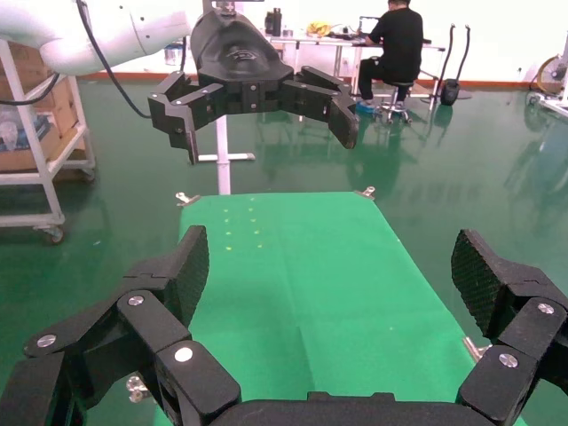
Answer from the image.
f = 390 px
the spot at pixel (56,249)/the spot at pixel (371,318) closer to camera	the spot at pixel (371,318)
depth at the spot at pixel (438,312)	80.0 cm
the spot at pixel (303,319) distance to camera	80.6 cm
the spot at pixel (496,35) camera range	395.6 cm
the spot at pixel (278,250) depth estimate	100.6 cm
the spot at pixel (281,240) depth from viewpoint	104.0 cm
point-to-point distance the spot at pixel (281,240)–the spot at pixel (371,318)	33.8 cm
